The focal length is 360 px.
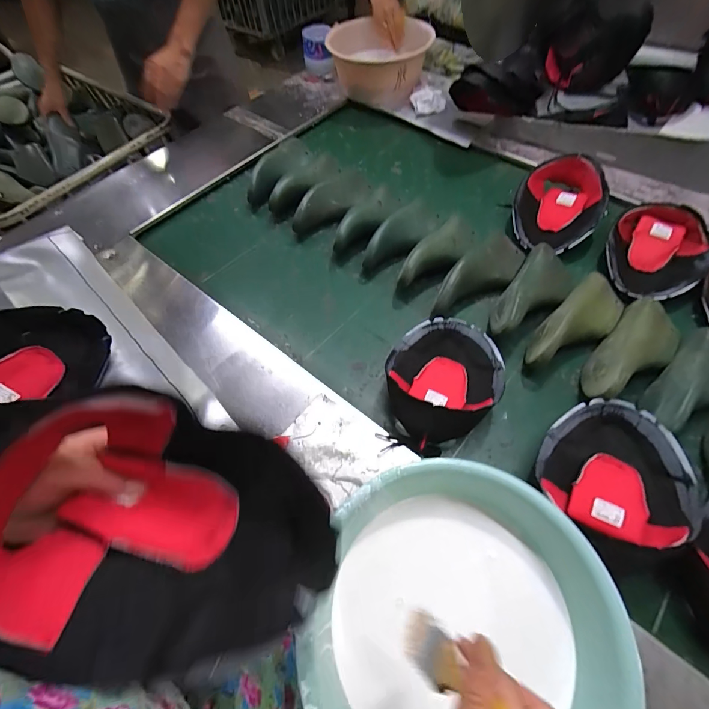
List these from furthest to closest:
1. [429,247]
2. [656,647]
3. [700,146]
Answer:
[700,146] → [429,247] → [656,647]

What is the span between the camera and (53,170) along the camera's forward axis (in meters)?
1.019

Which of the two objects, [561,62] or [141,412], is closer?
[141,412]

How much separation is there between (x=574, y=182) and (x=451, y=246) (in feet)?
1.173

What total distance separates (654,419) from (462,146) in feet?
2.632

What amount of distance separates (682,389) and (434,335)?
369mm

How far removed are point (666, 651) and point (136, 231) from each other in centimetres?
110.5

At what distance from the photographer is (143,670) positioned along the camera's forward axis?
219 millimetres

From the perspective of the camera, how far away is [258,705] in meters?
0.309

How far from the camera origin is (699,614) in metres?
0.448

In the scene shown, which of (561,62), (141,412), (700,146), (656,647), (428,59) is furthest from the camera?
(428,59)

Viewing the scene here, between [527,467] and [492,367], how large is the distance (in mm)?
163

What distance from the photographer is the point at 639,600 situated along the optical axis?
0.475m

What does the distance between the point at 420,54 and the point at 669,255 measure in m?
0.850

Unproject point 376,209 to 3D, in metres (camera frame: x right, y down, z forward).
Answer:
(0.048, -0.318, 0.803)

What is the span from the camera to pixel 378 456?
1.810 ft

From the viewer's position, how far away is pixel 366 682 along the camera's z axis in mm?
386

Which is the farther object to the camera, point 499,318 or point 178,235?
point 178,235

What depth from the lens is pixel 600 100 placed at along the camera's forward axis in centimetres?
101.4

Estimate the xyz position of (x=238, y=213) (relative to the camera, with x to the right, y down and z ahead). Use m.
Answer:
(-0.277, -0.338, 0.870)

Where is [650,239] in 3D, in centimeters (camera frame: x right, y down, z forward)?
(58.9, -22.9, 72.5)

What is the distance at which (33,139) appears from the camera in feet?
3.427

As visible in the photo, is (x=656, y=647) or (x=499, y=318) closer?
(x=656, y=647)
